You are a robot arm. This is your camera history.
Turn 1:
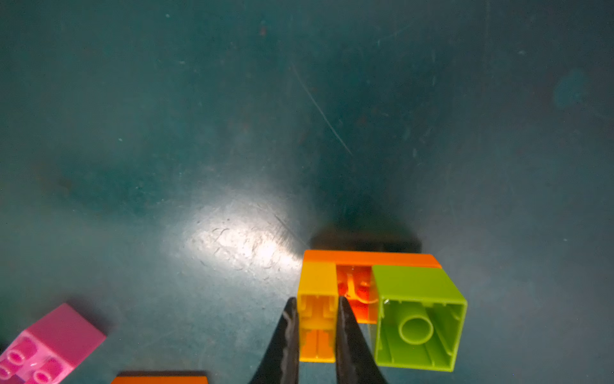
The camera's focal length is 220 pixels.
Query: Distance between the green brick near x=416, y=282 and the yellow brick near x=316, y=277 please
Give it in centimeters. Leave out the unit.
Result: 3.9
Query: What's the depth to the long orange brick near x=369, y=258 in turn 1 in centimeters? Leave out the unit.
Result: 9.8
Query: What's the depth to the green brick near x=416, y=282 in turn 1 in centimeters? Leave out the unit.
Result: 8.5
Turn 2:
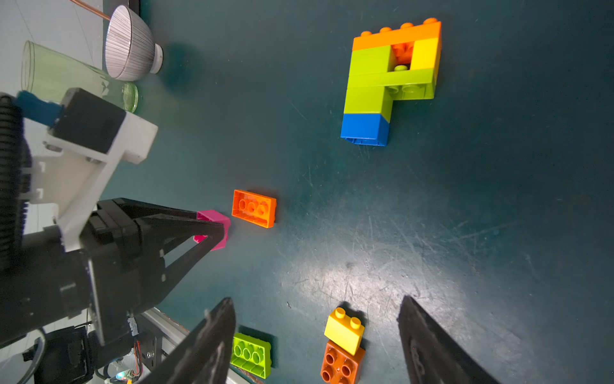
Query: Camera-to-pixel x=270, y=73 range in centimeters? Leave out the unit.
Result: 27.3
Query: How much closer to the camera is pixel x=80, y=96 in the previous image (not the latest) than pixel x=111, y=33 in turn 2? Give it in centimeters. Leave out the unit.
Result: 29.6
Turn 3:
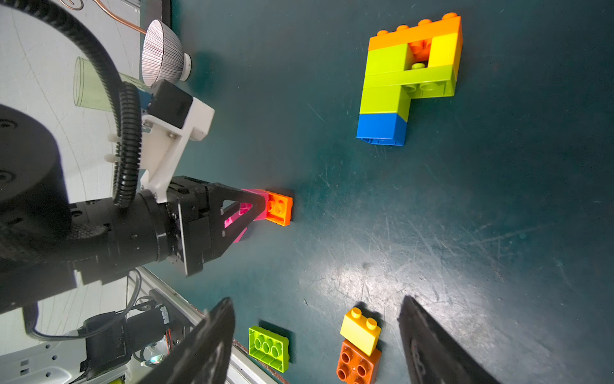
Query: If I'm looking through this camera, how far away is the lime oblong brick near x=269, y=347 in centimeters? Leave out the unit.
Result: 27.2
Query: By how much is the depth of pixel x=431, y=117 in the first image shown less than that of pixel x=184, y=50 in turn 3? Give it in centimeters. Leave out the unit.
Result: 36.9
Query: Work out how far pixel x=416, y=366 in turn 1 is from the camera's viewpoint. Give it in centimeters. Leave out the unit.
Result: 8.3
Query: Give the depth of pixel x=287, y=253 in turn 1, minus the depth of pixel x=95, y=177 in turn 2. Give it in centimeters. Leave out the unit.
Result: -2.7
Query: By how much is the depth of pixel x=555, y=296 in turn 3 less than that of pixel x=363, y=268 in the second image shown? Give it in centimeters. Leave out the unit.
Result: 6.8
